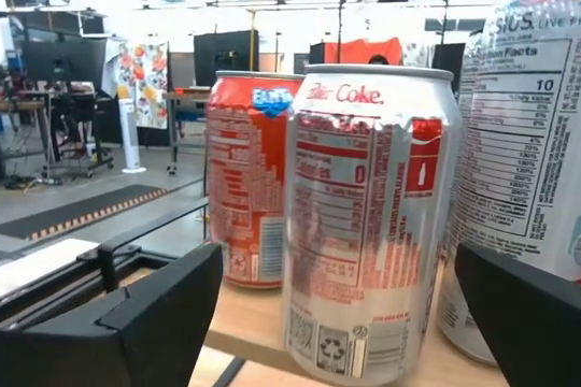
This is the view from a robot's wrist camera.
In the gripper frame, the silver Diet Coke can at pixel 367,216's up/down displacement from the approach line is 0.008 m up.
In the gripper frame, the tall white can at pixel 539,152's up/down displacement from the approach line is 0.026 m up.
For the fingers to line up with the red can at pixel 243,177, the hand should shift 0.046 m left.
Measured against the claw, the tall white can at pixel 539,152 lies right.
Taken left-right from the claw, the silver Diet Coke can at pixel 367,216 is located 0.008 m right.
